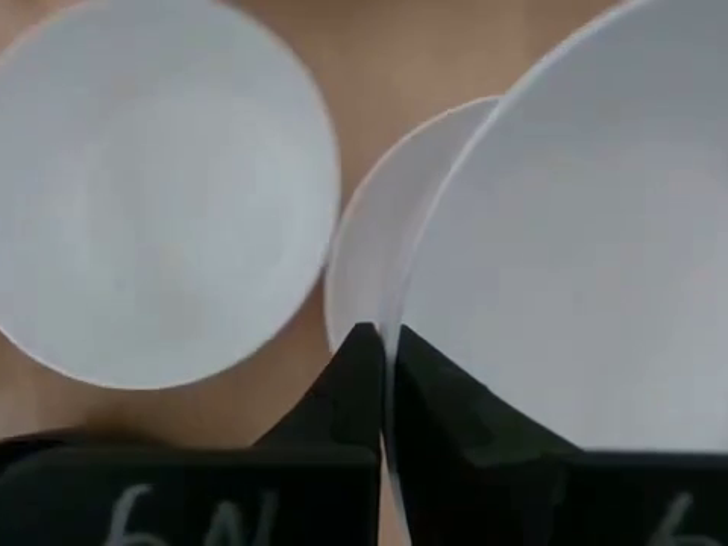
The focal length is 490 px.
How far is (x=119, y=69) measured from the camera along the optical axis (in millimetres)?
218

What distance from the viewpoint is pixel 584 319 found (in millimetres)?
138

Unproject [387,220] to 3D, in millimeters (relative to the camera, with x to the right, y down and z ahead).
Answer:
(11, -26, 247)

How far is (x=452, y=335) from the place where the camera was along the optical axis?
0.126 meters

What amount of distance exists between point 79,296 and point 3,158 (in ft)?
0.224

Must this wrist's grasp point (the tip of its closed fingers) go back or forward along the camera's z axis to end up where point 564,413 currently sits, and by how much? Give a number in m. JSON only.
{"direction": "forward", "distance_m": 0.031}

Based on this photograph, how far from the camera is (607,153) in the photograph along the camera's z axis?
12.6 cm

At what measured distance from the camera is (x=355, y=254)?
0.244 m

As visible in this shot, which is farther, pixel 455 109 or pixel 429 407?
pixel 455 109

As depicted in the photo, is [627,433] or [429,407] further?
[627,433]

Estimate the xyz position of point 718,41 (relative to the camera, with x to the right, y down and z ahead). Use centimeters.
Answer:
(8.0, -5.3, 11.7)

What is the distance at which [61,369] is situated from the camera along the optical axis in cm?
18.1

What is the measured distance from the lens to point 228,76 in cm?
22.5

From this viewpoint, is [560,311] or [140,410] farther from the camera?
[140,410]

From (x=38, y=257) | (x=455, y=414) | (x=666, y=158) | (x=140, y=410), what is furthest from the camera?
(x=140, y=410)

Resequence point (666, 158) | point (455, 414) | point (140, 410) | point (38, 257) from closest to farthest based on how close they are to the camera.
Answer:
point (455, 414)
point (666, 158)
point (38, 257)
point (140, 410)

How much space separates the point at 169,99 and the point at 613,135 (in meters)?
0.207

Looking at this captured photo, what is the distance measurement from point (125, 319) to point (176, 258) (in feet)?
0.128

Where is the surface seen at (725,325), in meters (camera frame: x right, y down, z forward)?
(0.102, 0.015, 0.146)

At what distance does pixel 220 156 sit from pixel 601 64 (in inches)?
7.24

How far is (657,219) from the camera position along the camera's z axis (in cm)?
13.6

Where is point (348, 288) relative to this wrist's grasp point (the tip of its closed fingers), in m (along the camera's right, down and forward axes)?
(-0.011, -0.011, 0.131)

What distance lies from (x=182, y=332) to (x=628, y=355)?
0.193 meters

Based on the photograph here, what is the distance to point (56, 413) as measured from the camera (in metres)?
0.237

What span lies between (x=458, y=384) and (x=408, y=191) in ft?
0.591

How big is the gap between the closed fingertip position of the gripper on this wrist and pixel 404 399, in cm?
2.7

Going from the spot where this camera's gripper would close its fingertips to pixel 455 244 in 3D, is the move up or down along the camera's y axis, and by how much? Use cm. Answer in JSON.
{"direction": "up", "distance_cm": 2.5}
